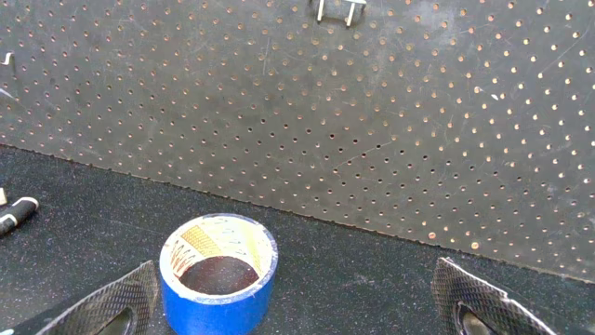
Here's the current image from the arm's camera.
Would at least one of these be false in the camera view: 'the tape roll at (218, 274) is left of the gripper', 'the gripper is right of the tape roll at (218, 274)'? no
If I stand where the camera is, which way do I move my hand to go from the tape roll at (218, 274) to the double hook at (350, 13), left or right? right
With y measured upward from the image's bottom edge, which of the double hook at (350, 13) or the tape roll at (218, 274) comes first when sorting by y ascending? the tape roll
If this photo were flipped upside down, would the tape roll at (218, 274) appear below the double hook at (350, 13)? no
